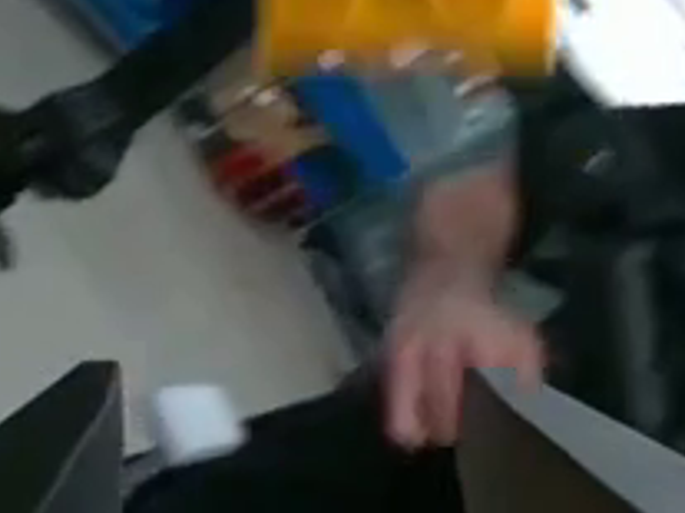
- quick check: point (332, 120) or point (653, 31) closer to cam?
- Point (653, 31) is closer.
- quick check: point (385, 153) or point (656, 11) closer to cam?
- Point (656, 11) is closer.
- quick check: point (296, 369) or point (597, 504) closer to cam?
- Point (597, 504) is closer.
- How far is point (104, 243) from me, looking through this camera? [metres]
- Looks like 3.91 m.
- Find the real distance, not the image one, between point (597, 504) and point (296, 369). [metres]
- 5.41 m
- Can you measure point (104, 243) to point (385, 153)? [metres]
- They're about 2.44 m apart.
